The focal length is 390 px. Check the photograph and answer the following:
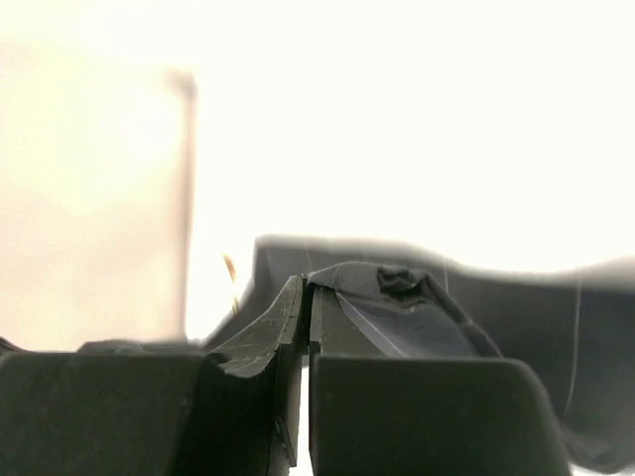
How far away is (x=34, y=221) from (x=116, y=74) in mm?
296

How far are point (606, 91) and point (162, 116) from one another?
0.729m

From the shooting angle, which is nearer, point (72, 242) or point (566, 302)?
point (566, 302)

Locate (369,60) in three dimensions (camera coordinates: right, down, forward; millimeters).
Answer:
(49, -198, 440)

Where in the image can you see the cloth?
(417, 317)

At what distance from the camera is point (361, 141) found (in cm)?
44.2

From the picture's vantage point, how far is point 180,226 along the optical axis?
0.804 meters

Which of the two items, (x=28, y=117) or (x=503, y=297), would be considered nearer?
(x=503, y=297)

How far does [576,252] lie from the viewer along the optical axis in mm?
273

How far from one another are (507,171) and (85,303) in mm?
727

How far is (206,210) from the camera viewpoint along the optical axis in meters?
0.752

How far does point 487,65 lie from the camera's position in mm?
330

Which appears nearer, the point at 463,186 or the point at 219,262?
the point at 463,186

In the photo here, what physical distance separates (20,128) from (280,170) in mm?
440

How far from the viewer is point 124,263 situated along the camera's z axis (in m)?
0.741

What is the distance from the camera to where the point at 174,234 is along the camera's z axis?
79.7 centimetres

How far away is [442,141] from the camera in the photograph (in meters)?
0.360

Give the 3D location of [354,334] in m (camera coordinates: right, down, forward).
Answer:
(0.006, 0.023, 0.089)
